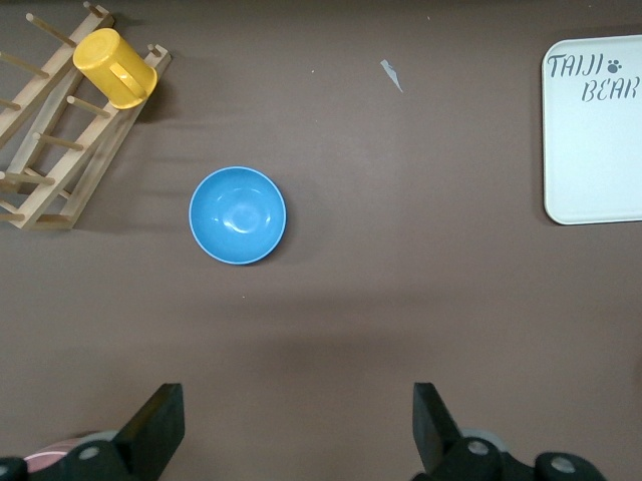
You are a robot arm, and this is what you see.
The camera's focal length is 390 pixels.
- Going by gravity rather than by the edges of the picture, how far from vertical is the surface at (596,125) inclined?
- 89°
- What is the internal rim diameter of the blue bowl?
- 12.5 cm
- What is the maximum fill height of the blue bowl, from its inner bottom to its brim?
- 3.3 cm
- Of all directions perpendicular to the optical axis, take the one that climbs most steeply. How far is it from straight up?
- 86°
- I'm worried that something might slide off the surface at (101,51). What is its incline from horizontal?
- 25°
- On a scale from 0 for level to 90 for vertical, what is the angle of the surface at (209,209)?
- 36°
